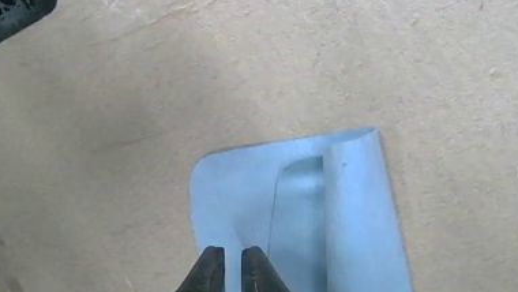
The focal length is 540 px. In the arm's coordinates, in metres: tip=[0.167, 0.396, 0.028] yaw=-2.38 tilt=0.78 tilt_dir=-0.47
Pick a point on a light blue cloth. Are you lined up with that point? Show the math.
Light blue cloth: at (307, 199)
Where the gripper would land, going straight down: (251, 243)
Gap right in the image ≈ 0.018 m
Gap up in the image ≈ 0.015 m
Image right, in the arm's axes = (cos(yaw), sin(yaw)) = (cos(-2.38), sin(-2.38)) = (-0.724, -0.690)
Image up, in the arm's axes = (-sin(yaw), cos(yaw)) = (0.690, -0.724)
Move = gap right × image right + gap up × image up = 0.018 × (-0.724, -0.690) + 0.015 × (0.690, -0.724) = (-0.003, -0.023) m
Target = tip + move = (0.167, 0.396) + (-0.003, -0.023) = (0.164, 0.373) m
Distance to move = √((-0.003)² + (-0.023)²) = 0.023 m
Lined up (within 0.02 m)? 0.023 ≥ 0.02, so no
